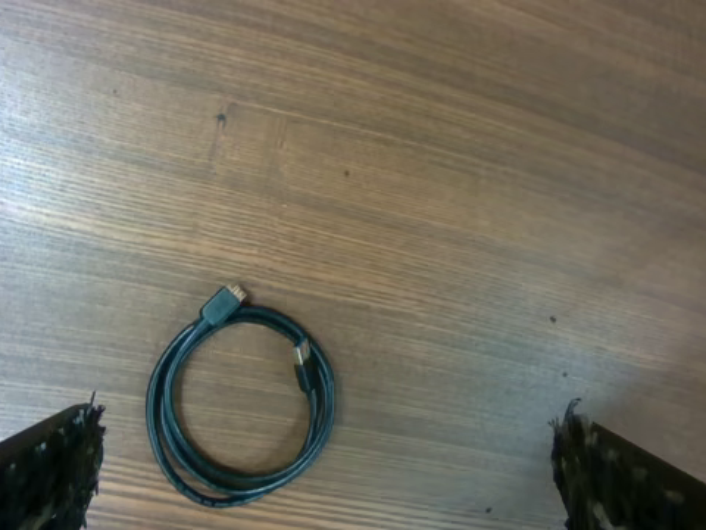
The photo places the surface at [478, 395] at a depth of 32.9 cm.
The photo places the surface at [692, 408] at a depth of 37.1 cm.
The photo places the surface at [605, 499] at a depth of 8.1 cm.
